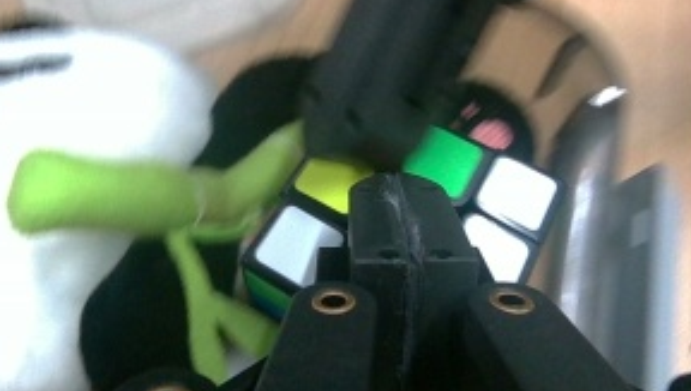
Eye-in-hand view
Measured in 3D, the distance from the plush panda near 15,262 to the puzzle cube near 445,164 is 4.3 inches.
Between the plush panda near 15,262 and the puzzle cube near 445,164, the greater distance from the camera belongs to the plush panda.
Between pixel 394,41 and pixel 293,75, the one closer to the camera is pixel 394,41.
